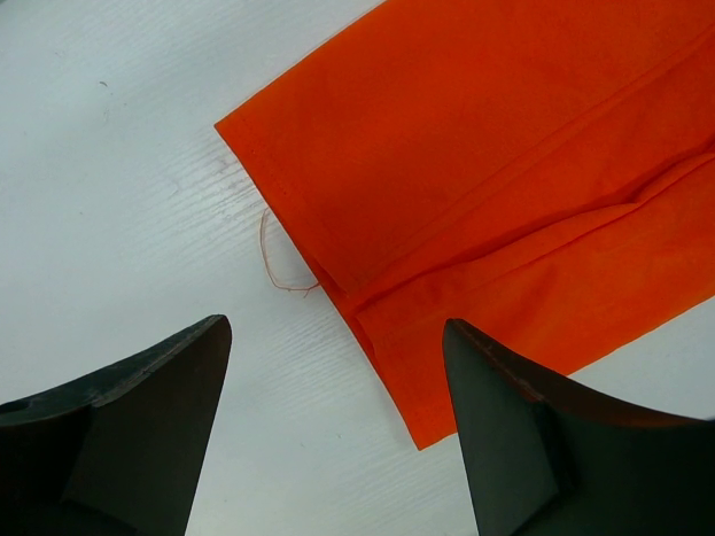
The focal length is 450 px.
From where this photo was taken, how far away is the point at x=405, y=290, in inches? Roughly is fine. 10 inches from the camera.
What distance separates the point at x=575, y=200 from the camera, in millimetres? The camera is 265 millimetres from the point at x=575, y=200.
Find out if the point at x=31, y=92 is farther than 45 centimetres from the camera no
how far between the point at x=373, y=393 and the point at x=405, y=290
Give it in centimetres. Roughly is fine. Around 7 centimetres.
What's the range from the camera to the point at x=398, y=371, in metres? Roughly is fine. It's about 0.27 metres away.
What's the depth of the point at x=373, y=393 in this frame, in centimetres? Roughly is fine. 29 centimetres.
